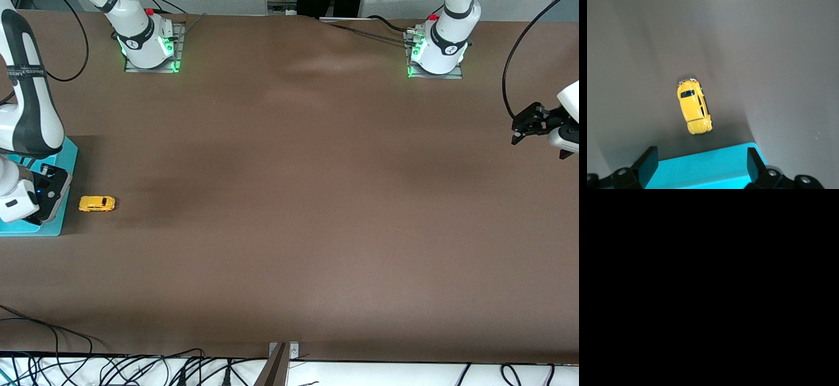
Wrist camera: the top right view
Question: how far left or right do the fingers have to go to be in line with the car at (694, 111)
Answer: 2.3 centimeters to the left

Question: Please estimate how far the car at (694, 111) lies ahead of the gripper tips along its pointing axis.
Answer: 11.0 centimeters

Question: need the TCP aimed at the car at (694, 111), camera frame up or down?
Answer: Up

